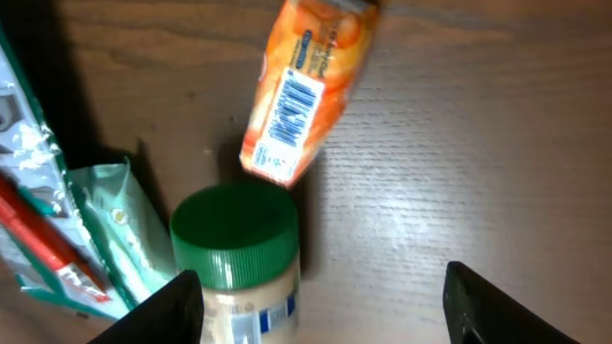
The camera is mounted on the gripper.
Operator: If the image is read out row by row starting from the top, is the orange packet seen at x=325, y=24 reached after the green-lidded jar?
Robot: No.
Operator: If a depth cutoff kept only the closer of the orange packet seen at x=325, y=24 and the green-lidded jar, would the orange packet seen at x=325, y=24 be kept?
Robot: Yes.
